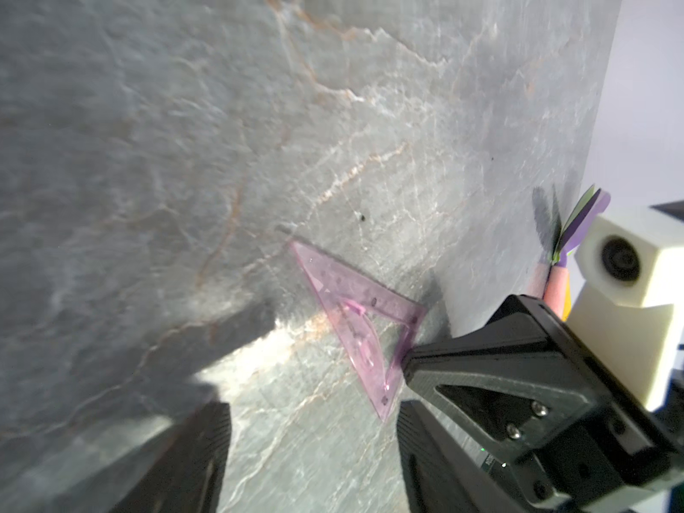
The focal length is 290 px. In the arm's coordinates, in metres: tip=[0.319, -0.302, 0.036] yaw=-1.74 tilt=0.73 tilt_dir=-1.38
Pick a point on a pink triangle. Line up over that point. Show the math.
Pink triangle: pixel (348, 294)
Where the gripper would land: (273, 383)
Error right in the picture: about 0.040 m
Error up in the picture: about 0.025 m
Picture right, in the arm's axes = (cos(yaw), sin(yaw)) = (cos(-1.74), sin(-1.74)) = (-0.168, -0.986)
Picture up, in the arm's axes = (-sin(yaw), cos(yaw)) = (0.986, -0.168)
Move = error right * picture right + error up * picture up = 0.040 * (-0.168, -0.986) + 0.025 * (0.986, -0.168) = (0.018, -0.044) m
Goal = tip + move = (0.319, -0.302) + (0.018, -0.044) = (0.337, -0.346) m
Length of the move = sqrt(0.018^2 + (-0.044)^2) = 0.048 m
Lined up before moving (within 0.02 m)? 0.048 >= 0.02, so no
